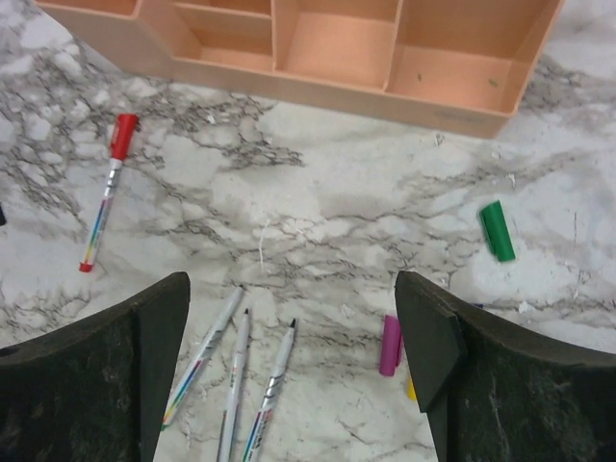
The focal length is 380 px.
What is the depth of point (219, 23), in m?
0.27
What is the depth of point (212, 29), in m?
0.28
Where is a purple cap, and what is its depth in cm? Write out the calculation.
Pixel: (392, 336)
Opposite edges: (389, 376), (394, 316)
Size in pixels = √((394 - 389)² + (376 - 316)²) = 60 px
True size ≈ 4.1 cm
Distance = focal length · true size / size in pixels = 380 · 4.1 / 60 = 26.0 cm
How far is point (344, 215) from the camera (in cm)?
28.8
